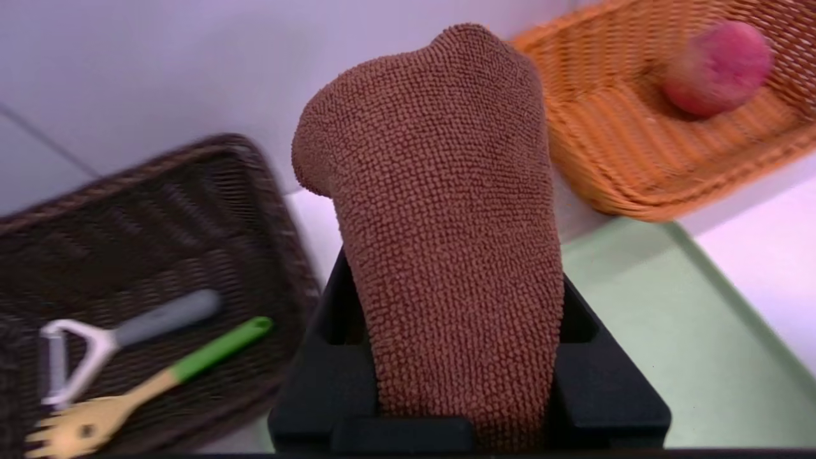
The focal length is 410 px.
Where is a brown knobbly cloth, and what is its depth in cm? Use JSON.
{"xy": [439, 210], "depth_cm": 7.3}
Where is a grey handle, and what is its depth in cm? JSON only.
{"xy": [128, 331], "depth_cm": 33.3}
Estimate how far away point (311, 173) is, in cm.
9.1
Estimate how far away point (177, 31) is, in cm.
24.1
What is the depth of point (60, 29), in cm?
21.3
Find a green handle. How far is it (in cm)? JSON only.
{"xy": [159, 382], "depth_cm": 31.5}
